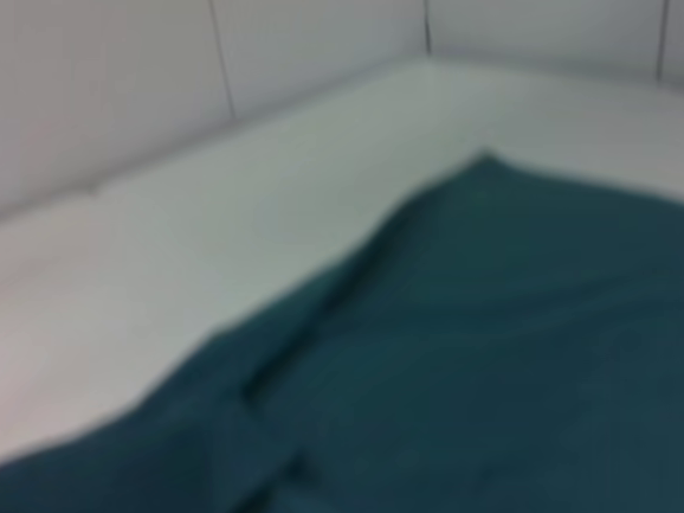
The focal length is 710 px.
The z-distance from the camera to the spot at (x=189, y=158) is 848 mm.
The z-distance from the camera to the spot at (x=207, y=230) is 669 mm.
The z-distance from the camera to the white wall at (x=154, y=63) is 859 mm.
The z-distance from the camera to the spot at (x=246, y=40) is 941 mm.
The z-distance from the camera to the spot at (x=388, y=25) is 1110 mm.
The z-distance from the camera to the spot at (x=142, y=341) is 520 mm.
